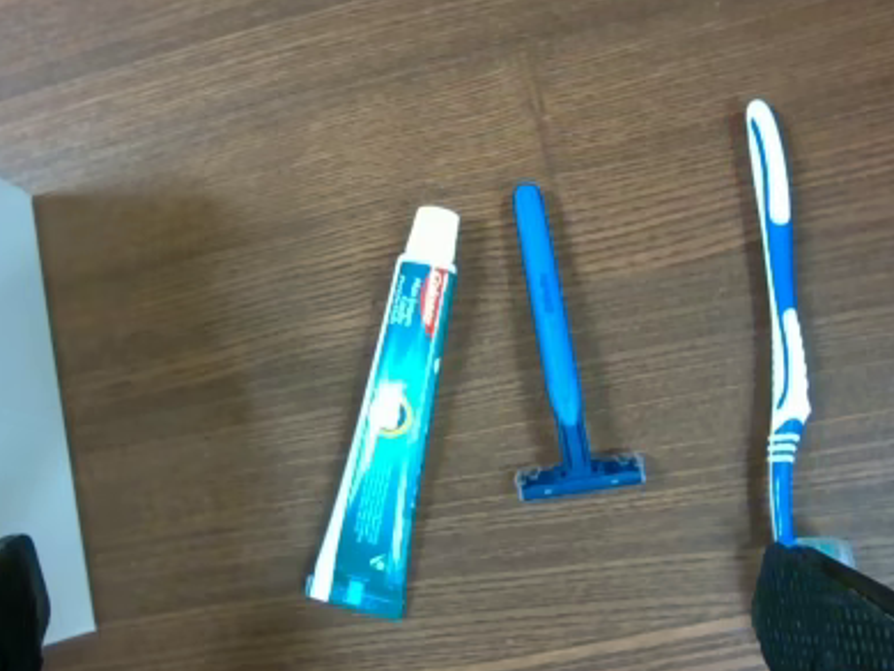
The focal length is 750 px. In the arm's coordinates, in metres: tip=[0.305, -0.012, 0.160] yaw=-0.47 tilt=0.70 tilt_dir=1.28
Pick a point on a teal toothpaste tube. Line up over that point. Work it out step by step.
Teal toothpaste tube: at (357, 580)
Going straight down, the gripper lands at: (492, 527)
Gap right in the picture ≈ -0.047 m
Gap up in the picture ≈ -0.018 m
Picture right, in the arm's axes = (cos(yaw), sin(yaw)) = (cos(-0.47), sin(-0.47)) = (0.892, -0.453)
Picture up, in the arm's axes = (-sin(yaw), cos(yaw)) = (0.453, 0.892)
Move = gap right × picture right + gap up × picture up = -0.047 × (0.892, -0.453) + (-0.018) × (0.453, 0.892) = (-0.050, 0.005) m
Goal = tip + move = (0.305, -0.012) + (-0.050, 0.005) = (0.255, -0.007) m
Length of the move = √((-0.050)² + 0.005²) = 0.050 m
Lined up before moving (within 0.02 m)? 0.050 ≥ 0.02, so no
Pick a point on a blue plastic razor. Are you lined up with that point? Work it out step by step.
Blue plastic razor: at (587, 474)
Going straight down, the gripper lands at: (492, 527)
Gap right in the picture ≈ 0.033 m
Gap up in the picture ≈ 0.018 m
Picture right, in the arm's axes = (cos(yaw), sin(yaw)) = (cos(-0.47), sin(-0.47)) = (0.892, -0.453)
Picture up, in the arm's axes = (-sin(yaw), cos(yaw)) = (0.453, 0.892)
Move = gap right × picture right + gap up × picture up = 0.033 × (0.892, -0.453) + 0.018 × (0.453, 0.892) = (0.038, 0.001) m
Goal = tip + move = (0.305, -0.012) + (0.038, 0.001) = (0.343, -0.011) m
Length of the move = √(0.038² + 0.001²) = 0.038 m
Lined up (within 0.02 m)? 0.038 ≥ 0.02, so no
